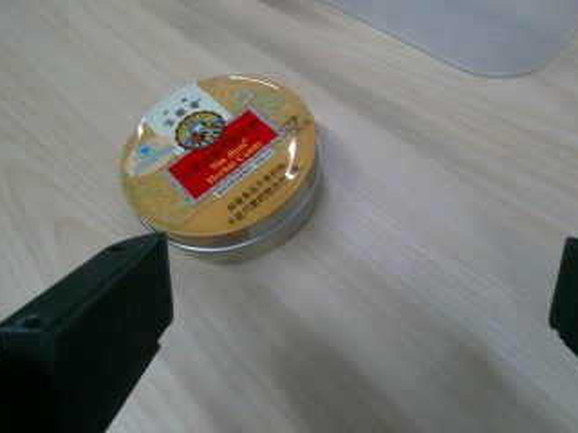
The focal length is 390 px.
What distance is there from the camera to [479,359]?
115 mm

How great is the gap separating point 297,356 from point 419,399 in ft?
0.128

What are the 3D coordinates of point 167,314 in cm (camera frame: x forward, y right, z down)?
(8.5, -2.5, 2.1)

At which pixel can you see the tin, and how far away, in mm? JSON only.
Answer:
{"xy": [221, 166], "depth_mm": 134}

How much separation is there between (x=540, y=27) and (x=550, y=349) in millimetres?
147

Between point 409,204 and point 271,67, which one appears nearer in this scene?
point 409,204

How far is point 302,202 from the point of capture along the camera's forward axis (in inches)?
5.18

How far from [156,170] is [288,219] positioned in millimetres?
48

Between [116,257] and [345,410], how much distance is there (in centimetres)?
8.0

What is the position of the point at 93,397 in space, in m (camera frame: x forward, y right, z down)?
(0.063, -0.030, 0.028)

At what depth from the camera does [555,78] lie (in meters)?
0.159

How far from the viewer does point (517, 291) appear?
0.399ft

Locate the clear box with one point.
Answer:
[472,33]

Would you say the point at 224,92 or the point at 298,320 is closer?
the point at 298,320

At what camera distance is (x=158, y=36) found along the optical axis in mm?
211

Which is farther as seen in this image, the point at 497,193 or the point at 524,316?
the point at 497,193

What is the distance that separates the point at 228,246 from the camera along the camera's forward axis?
12.8cm

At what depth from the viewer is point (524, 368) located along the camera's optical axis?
4.38 inches

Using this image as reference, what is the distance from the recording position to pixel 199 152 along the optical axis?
0.455ft
